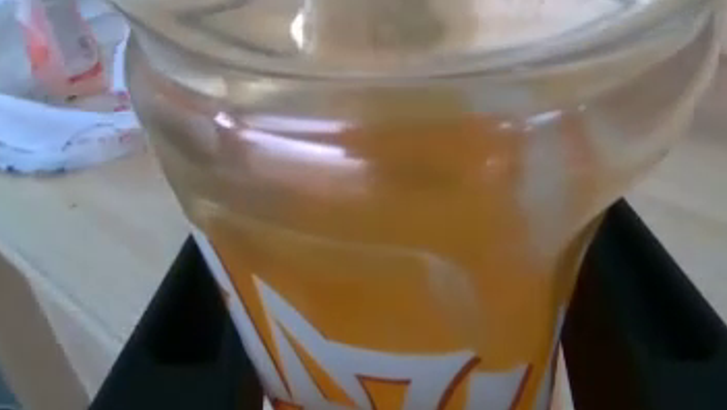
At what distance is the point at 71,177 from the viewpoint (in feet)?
1.820

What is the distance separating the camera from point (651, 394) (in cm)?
7.7

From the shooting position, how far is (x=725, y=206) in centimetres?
43.2

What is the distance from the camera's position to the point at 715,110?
52.2cm

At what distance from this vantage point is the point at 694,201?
440 millimetres

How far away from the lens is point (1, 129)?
0.575 metres

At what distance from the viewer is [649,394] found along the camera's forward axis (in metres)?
0.078

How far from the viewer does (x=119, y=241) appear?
0.473 metres
